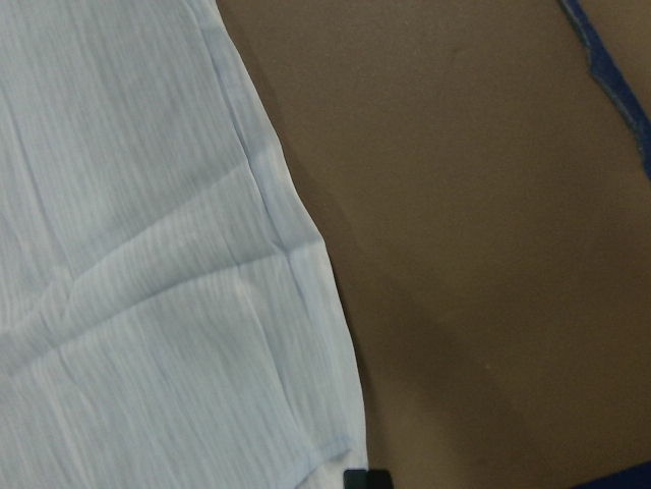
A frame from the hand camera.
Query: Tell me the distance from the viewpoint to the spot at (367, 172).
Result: About 199 millimetres.
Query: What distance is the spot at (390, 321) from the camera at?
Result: About 193 millimetres.
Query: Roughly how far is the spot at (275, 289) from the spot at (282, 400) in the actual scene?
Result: About 47 millimetres.
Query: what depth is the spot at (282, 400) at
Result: About 201 millimetres.
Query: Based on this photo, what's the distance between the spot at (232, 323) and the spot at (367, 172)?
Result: About 89 millimetres.
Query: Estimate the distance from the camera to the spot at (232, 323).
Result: About 208 millimetres.
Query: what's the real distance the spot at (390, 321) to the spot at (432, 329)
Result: About 17 millimetres.
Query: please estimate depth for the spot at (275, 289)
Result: About 204 millimetres.
